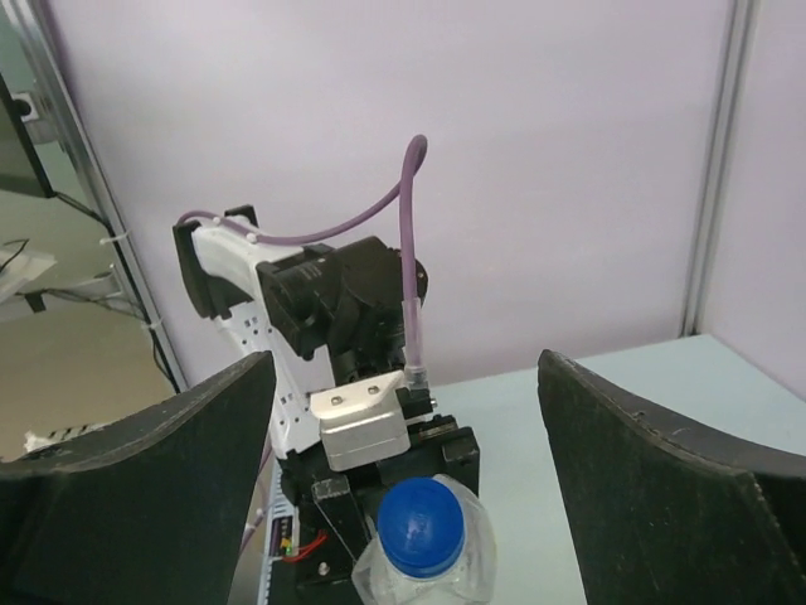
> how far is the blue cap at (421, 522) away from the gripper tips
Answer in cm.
5.9 cm
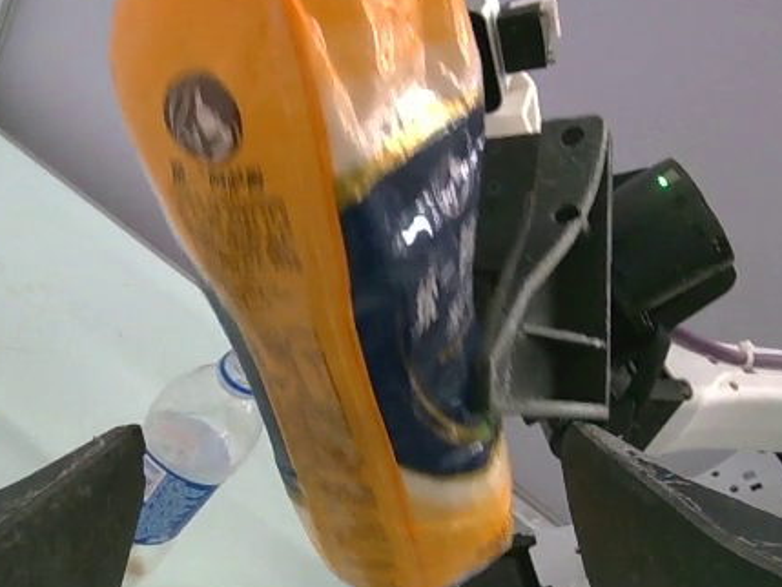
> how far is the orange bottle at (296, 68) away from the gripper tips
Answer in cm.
7.5 cm
